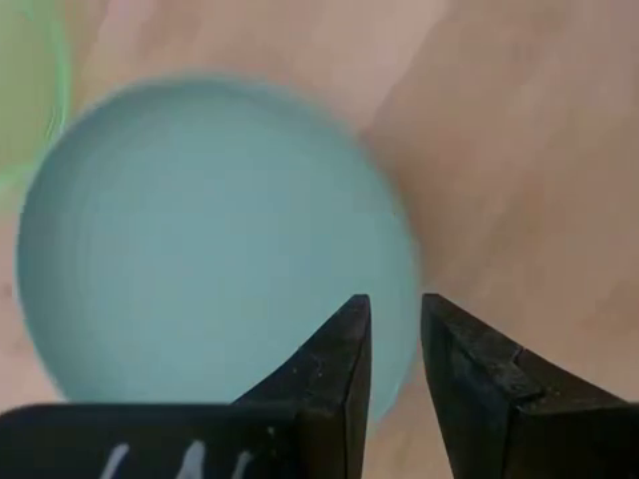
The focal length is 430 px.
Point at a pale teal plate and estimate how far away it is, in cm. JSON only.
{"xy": [214, 221], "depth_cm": 21.9}
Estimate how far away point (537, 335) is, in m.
0.21
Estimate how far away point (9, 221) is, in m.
0.23
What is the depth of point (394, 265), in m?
0.21
